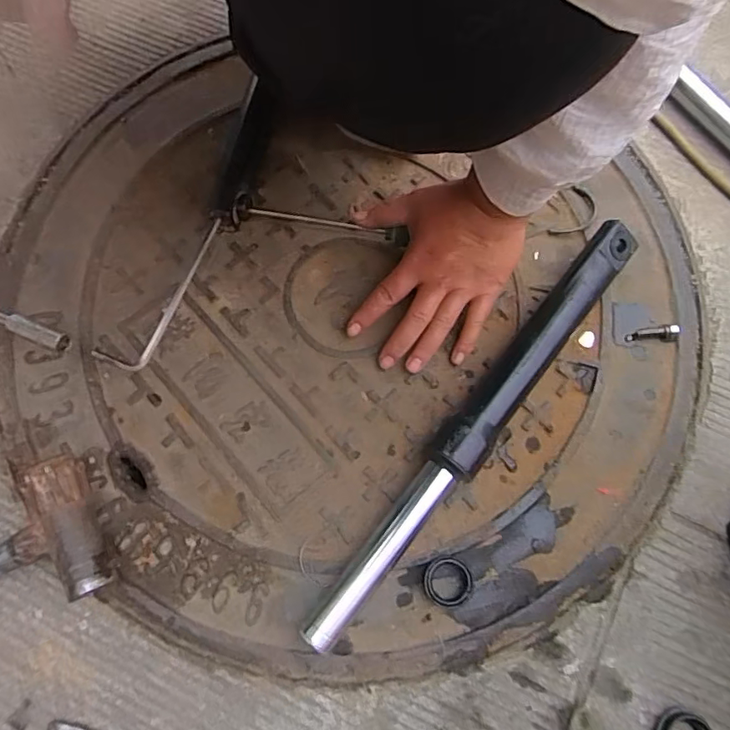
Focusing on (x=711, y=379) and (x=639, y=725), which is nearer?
(x=639, y=725)

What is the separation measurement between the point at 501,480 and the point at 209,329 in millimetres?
274

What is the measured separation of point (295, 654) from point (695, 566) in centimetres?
30.9

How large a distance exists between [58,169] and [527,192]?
0.421 metres

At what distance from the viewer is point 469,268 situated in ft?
1.453

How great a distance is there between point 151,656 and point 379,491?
0.659 feet

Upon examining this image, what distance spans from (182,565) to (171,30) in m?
0.514

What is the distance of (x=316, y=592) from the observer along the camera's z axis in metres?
0.417

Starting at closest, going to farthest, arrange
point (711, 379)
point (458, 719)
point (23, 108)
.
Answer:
point (458, 719) < point (711, 379) < point (23, 108)

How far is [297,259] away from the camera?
0.497 m

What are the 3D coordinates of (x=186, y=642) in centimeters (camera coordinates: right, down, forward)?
(-12.9, 20.1, 40.3)

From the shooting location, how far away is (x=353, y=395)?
46.4 cm

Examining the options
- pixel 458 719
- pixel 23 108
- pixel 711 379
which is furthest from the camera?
pixel 23 108

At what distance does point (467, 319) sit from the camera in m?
0.460

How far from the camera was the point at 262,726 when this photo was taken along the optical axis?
0.388 metres

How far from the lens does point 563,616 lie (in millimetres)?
414

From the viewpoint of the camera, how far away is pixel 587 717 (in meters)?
0.395

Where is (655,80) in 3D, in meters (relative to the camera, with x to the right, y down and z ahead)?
(0.156, -0.152, 0.296)

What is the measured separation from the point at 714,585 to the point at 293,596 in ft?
1.050

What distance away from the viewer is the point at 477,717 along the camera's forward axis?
393mm

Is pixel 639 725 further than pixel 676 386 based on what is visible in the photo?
No

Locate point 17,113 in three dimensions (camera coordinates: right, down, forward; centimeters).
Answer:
(-32.6, -23.7, 52.4)

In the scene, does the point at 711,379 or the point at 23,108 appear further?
the point at 23,108
